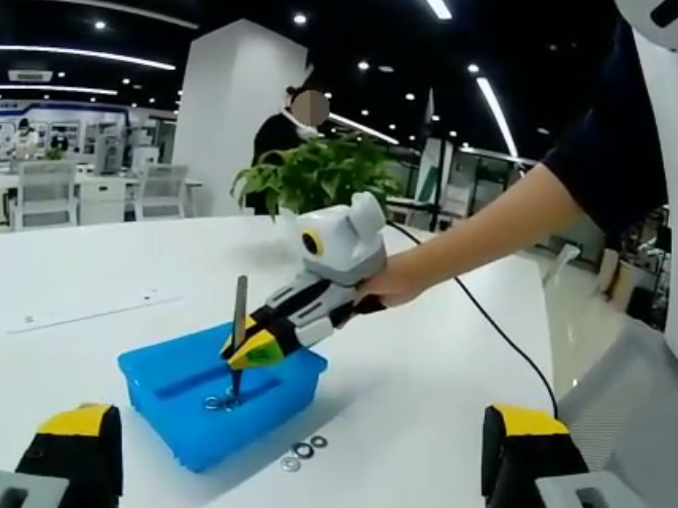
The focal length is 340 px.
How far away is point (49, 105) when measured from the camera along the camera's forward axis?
11.704 ft

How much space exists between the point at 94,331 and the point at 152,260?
0.328m

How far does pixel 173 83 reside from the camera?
4.595 meters

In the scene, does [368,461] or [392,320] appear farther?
[392,320]

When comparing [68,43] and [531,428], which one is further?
[68,43]

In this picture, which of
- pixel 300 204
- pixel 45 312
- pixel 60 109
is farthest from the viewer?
pixel 60 109

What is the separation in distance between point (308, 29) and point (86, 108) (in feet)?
13.372

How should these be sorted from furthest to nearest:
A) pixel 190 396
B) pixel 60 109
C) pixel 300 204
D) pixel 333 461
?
pixel 60 109 → pixel 300 204 → pixel 190 396 → pixel 333 461

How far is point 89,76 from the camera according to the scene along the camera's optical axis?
3850mm

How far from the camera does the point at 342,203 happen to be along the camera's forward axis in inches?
29.00

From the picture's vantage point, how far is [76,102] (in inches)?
157.56

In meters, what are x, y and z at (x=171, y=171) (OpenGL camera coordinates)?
(-1.467, 0.747, -2.645)

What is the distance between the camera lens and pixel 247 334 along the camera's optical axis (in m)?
0.295

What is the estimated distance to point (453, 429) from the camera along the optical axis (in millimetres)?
304

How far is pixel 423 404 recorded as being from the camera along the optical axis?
0.344 meters

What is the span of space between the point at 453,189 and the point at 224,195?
4141 mm

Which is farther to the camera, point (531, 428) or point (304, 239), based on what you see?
point (304, 239)

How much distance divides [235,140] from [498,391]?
10.774 feet

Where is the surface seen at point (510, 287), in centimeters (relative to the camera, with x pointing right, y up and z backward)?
(54.6, -10.1, -95.6)

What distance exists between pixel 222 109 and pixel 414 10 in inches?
88.59

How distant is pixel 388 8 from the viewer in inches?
108.79

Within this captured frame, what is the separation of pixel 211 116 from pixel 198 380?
3380 millimetres

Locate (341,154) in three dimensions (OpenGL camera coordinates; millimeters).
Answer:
(9, 242, -788)
